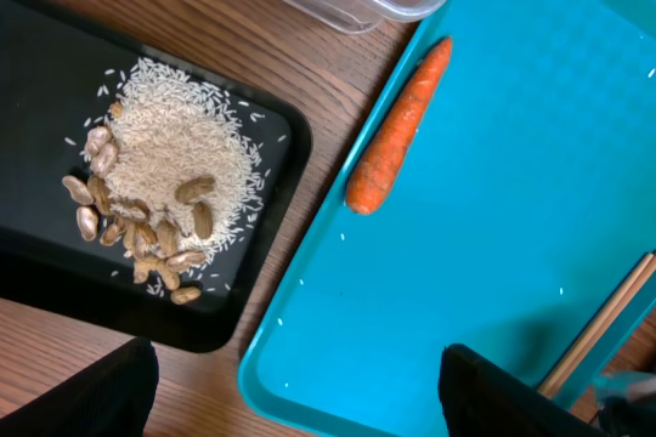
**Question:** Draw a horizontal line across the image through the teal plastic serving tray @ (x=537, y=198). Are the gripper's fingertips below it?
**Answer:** yes

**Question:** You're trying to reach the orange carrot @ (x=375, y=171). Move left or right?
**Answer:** right

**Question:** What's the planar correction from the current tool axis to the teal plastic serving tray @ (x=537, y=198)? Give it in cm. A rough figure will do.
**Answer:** 19 cm to the right / 5 cm down

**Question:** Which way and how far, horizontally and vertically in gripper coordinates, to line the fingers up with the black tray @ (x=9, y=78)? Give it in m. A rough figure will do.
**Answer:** 0.19 m to the left / 0.04 m up

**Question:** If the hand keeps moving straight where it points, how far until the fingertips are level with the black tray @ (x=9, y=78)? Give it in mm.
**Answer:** 192 mm

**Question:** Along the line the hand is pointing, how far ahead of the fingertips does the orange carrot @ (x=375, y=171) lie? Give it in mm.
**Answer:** 184 mm

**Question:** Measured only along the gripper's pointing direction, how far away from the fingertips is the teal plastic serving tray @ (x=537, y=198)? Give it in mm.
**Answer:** 214 mm

